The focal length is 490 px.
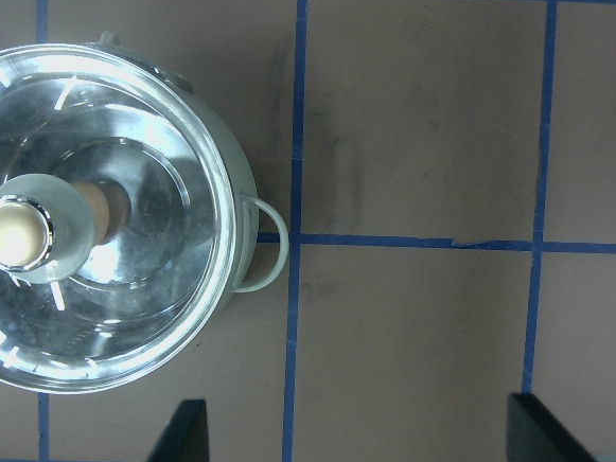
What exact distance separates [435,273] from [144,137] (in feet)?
0.965

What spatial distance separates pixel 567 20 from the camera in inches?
17.82

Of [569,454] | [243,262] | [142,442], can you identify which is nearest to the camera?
[569,454]

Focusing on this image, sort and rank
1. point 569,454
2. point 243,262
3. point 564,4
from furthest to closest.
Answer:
point 564,4 → point 243,262 → point 569,454

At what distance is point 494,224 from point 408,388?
184mm

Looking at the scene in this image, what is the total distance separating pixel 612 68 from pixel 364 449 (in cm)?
44.5

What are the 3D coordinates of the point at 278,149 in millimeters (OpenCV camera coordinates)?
(-28, -78, 468)

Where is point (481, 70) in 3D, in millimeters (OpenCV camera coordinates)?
(165, -153, 458)

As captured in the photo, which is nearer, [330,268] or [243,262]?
[243,262]

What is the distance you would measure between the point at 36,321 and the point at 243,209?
0.603ft

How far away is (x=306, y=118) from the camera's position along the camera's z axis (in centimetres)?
46.4

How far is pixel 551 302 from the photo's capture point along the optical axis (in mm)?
480

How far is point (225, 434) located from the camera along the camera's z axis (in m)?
0.496

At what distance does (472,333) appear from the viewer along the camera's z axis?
1.588ft

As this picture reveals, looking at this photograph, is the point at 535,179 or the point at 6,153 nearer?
the point at 6,153

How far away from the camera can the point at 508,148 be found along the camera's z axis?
0.466m

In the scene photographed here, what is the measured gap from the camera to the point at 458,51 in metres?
0.457

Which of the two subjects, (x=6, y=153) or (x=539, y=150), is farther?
(x=539, y=150)

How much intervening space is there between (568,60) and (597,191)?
0.422ft

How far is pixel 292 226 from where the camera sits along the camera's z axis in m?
0.475

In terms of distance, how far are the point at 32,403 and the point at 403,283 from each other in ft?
1.269

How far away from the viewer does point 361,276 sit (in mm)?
479

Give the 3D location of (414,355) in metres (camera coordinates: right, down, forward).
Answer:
(0.105, 0.124, 0.487)
